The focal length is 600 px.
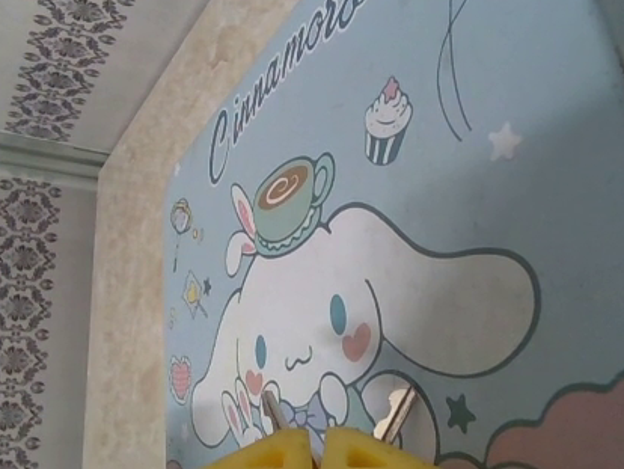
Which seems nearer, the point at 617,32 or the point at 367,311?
the point at 617,32

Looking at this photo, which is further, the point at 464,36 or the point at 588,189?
the point at 464,36

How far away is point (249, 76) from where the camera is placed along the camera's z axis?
17.7 centimetres

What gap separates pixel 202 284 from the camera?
0.625 ft

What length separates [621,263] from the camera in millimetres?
74

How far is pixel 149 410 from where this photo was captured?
17.65 inches

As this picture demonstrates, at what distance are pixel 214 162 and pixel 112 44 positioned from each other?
0.42 metres

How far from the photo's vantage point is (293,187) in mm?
148

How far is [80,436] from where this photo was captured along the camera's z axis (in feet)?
2.20

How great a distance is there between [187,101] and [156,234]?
111mm

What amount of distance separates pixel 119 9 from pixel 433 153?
482 millimetres

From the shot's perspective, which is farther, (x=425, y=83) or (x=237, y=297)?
(x=237, y=297)

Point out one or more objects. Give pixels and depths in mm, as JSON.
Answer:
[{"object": "key", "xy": [398, 410], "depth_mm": 105}]

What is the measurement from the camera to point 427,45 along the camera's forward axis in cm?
11.0

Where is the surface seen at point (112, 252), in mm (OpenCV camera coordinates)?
(-204, 19, 608)

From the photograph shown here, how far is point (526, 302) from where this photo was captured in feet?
0.28

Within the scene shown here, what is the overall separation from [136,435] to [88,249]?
33.4cm

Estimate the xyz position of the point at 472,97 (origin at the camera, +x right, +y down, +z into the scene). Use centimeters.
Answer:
(2.7, -2.3, 9.9)
